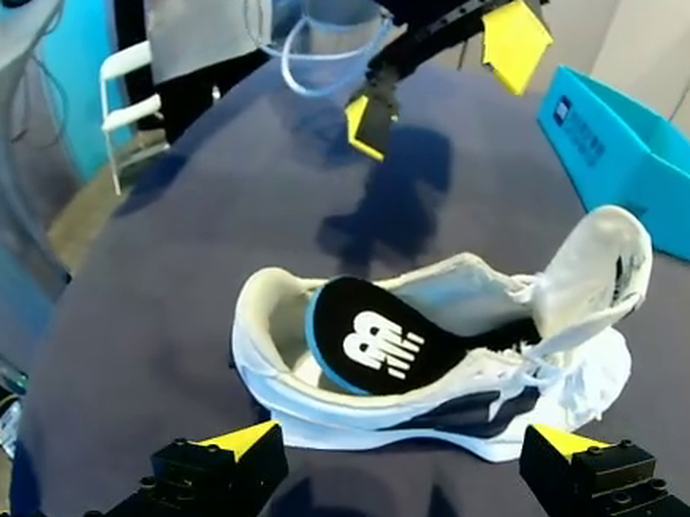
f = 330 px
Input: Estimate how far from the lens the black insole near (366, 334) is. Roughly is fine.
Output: 16cm
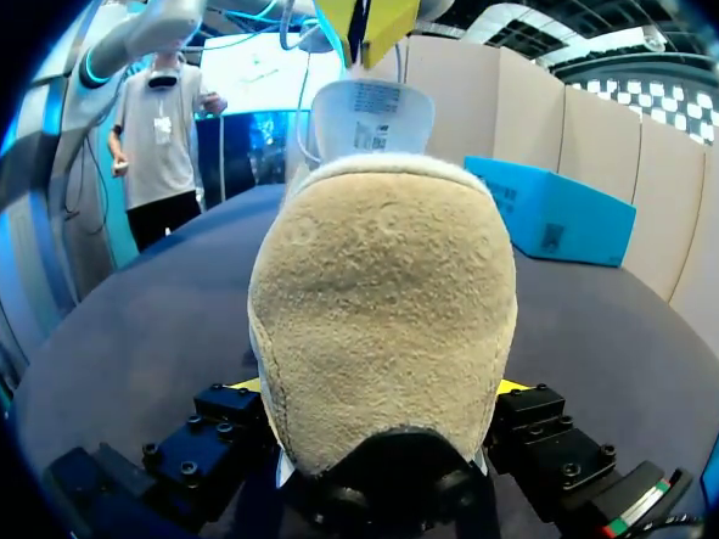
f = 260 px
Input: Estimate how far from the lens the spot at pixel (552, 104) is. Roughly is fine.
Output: 134cm
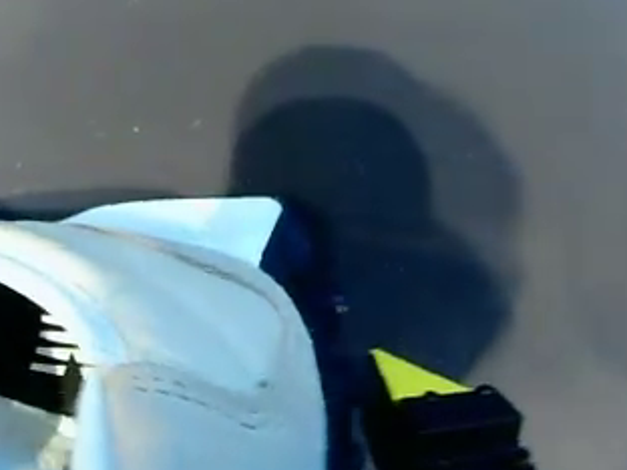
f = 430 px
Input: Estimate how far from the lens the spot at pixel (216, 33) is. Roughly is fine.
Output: 14cm
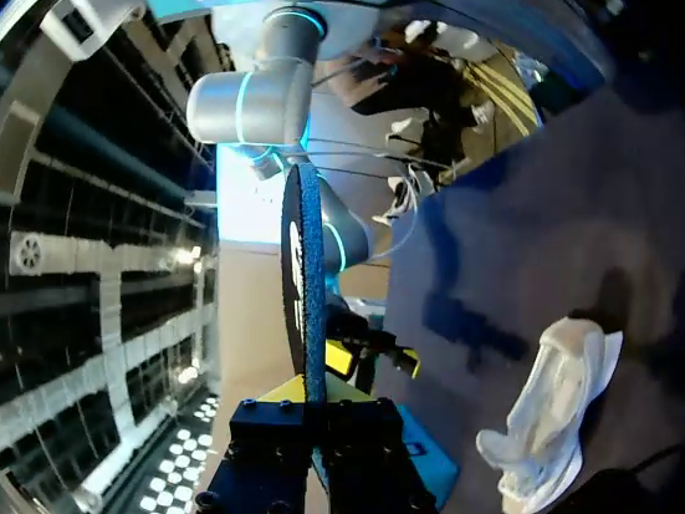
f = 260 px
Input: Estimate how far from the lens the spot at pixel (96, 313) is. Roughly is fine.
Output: 361cm
